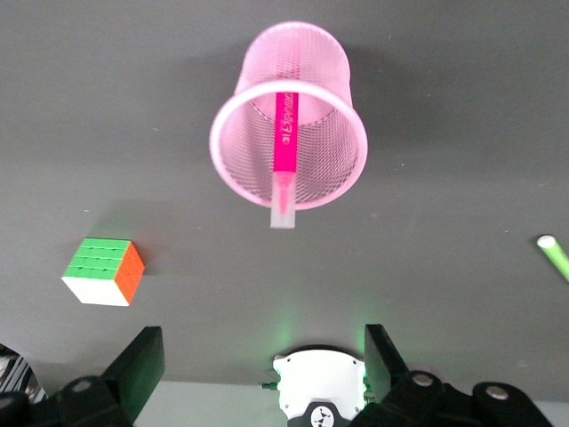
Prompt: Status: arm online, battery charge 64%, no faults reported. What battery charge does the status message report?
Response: The battery charge is reported as 64%.

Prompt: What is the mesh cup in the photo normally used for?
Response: Holding pens and pencils

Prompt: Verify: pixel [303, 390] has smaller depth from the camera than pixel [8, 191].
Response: no

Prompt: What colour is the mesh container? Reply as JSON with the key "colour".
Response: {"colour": "pink"}

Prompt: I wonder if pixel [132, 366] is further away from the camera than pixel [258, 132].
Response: no

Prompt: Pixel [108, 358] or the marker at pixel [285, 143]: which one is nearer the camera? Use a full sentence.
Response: Out of pixel [108, 358] and the marker at pixel [285, 143], closest to the camera is the marker at pixel [285, 143].

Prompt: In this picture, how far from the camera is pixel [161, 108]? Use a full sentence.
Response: The z-distance from the camera to pixel [161, 108] is 28.8 cm.

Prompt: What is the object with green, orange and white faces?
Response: It is a puzzle cube.

